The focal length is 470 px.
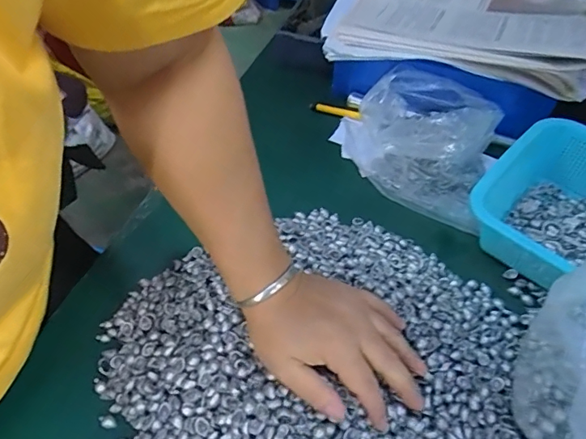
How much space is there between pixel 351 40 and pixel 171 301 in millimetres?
358

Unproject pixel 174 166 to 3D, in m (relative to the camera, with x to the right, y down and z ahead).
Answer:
(-0.077, -0.034, 0.309)

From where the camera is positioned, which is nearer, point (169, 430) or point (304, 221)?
point (169, 430)

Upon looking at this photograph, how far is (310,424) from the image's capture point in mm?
346

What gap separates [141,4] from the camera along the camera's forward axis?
20.7cm

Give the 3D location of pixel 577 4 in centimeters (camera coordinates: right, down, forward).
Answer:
(33.2, -25.1, 55.2)

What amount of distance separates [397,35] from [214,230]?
34.9 centimetres

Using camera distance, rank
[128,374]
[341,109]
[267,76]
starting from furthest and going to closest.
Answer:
[267,76], [341,109], [128,374]

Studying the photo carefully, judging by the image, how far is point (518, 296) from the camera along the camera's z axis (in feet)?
1.478

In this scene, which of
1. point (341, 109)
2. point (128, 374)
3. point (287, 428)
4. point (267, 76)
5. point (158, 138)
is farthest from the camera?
point (267, 76)

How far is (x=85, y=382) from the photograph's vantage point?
1.310ft

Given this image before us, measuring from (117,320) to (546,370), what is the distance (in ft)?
1.163

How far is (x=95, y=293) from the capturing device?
45.6 cm

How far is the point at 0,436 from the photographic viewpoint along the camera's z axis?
38.2cm

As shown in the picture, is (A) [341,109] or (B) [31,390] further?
(A) [341,109]

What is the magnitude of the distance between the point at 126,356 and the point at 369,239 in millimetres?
249

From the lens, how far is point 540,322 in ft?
1.172

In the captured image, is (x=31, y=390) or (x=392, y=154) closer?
(x=31, y=390)

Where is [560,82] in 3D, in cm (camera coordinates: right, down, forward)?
(27.9, -14.3, 49.2)

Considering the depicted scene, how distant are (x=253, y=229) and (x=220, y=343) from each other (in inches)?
4.39

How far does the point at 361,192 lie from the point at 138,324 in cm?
28.7

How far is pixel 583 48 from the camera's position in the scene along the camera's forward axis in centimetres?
48.1

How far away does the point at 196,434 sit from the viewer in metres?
0.349
